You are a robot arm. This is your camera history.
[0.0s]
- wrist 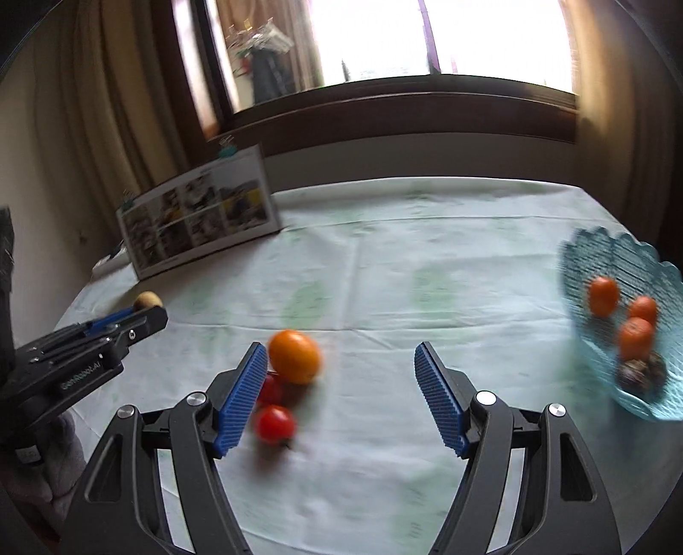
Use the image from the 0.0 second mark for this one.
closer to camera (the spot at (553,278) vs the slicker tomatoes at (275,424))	the slicker tomatoes at (275,424)
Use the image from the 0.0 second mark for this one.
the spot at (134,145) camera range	22.7 inches
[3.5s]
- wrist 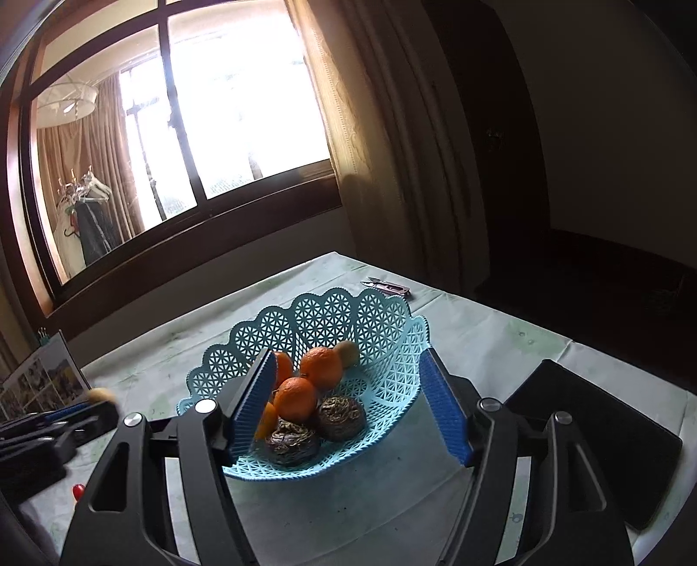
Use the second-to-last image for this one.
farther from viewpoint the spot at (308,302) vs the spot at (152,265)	the spot at (152,265)
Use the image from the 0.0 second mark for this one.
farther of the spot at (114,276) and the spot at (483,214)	the spot at (114,276)
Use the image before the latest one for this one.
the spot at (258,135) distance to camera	26.4 inches
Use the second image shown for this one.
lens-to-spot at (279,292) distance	19.0 inches
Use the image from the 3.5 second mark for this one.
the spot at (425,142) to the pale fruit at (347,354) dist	31.3 inches
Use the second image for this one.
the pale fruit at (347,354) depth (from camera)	9.5 inches
